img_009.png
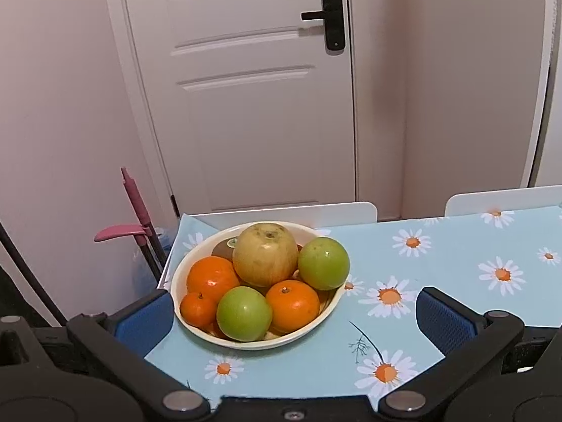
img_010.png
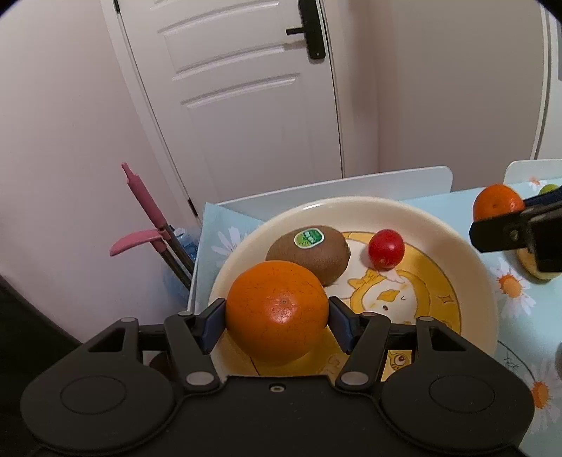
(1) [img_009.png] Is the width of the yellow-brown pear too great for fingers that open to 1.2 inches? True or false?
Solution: True
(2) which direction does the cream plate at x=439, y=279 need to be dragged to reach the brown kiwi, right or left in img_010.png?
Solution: Left
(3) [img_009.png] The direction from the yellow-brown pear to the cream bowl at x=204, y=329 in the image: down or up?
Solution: Down
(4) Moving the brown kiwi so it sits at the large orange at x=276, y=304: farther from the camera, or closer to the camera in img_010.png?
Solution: Closer
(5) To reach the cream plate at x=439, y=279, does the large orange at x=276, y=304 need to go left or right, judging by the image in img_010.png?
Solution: Right
